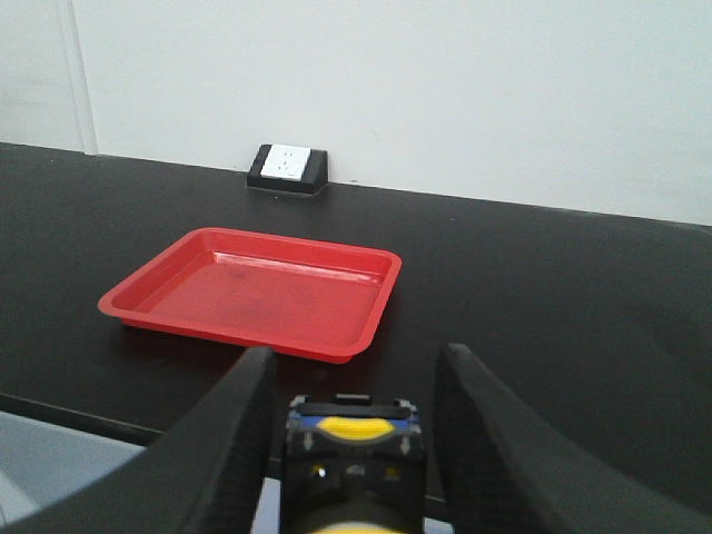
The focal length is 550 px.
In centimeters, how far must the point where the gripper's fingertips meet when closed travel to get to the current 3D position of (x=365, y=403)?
1.9

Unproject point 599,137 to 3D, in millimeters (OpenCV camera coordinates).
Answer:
(448, -205, 1014)

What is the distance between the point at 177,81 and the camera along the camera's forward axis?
3.880 feet

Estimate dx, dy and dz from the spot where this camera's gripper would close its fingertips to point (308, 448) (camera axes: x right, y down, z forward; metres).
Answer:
(-0.009, 0.010, -0.011)

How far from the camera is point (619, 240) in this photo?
95.0 centimetres

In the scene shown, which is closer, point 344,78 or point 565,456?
point 565,456

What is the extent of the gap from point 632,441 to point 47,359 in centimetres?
60.7

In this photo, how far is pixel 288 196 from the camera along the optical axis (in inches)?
43.01

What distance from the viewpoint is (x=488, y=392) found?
0.314ft

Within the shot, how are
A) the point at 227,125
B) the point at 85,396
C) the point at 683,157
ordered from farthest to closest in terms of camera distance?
the point at 227,125 > the point at 683,157 > the point at 85,396

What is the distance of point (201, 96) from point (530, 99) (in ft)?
2.206

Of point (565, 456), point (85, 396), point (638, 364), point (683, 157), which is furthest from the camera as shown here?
point (683, 157)

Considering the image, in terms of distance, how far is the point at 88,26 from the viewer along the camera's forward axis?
1.182 meters

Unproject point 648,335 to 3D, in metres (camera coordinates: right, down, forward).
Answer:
(0.363, 0.107, 0.686)

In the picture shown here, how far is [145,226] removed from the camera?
0.936 meters

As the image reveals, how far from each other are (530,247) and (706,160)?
377 millimetres

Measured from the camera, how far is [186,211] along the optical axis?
1.004 metres

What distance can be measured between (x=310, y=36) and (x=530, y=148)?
0.474 m

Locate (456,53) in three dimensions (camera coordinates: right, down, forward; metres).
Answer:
(0.187, -0.359, 1.014)

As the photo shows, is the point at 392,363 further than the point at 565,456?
Yes

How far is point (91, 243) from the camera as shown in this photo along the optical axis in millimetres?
872

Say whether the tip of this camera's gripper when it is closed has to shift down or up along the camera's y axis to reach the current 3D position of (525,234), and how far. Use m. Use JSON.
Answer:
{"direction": "up", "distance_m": 0.056}

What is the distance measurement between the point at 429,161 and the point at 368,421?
101.5cm

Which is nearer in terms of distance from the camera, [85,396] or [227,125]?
[85,396]

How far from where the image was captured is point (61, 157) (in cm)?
127.7

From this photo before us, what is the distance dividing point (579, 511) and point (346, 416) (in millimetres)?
79

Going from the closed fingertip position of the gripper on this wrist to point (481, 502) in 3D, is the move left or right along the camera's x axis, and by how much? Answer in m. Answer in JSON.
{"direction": "right", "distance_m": 0.020}
